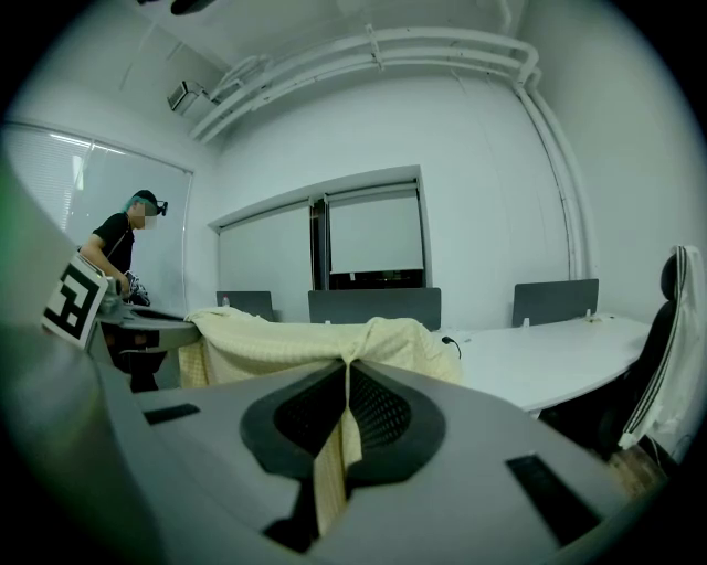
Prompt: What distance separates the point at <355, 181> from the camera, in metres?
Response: 1.092 metres.

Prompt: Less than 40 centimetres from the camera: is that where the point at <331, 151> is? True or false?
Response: False.

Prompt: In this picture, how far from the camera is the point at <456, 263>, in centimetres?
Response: 86.2 centimetres.

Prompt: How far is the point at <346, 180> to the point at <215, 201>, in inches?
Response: 62.1 inches.

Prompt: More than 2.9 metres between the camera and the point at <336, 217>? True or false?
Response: False.

